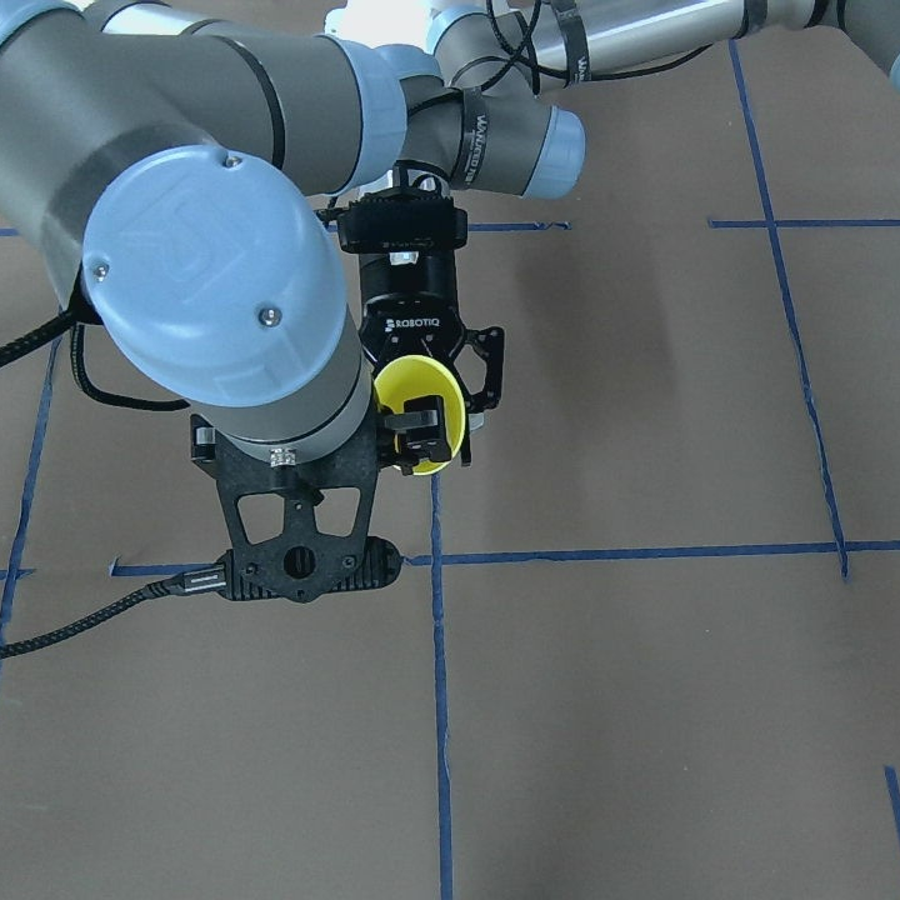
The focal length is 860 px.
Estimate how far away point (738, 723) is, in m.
0.785
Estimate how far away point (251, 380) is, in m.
0.282
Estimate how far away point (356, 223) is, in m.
0.579
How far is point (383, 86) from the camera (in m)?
0.436
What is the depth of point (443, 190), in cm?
66.7
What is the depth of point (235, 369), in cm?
27.1
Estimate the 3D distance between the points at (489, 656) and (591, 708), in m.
0.104
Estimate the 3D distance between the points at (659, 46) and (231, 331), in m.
0.676
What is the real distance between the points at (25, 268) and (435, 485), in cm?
52.5
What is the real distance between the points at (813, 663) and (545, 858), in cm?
30.5
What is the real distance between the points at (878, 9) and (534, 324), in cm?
42.7
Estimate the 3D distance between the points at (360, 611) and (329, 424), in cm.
48.3
